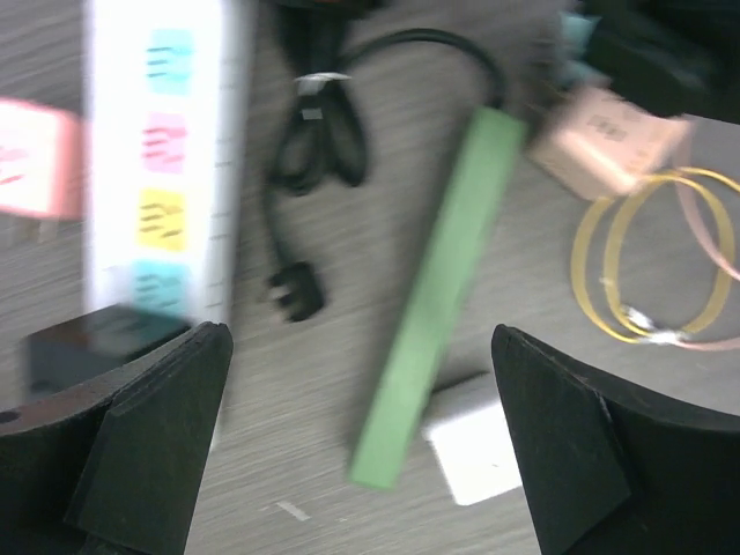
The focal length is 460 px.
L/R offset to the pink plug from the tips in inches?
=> Left: 7.1in
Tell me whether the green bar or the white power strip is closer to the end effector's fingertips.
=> The green bar
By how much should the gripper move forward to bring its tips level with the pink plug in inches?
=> Approx. 5.1in
